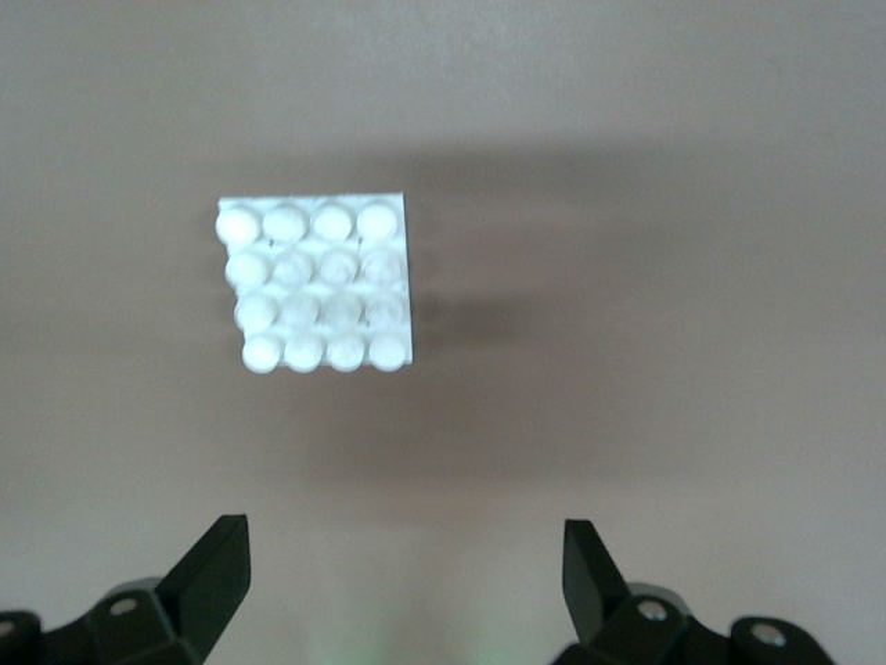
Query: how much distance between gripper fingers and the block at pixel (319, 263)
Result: 0.256 m
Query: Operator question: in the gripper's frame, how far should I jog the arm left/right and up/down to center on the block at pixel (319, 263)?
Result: left 0.078 m, then up 0.084 m
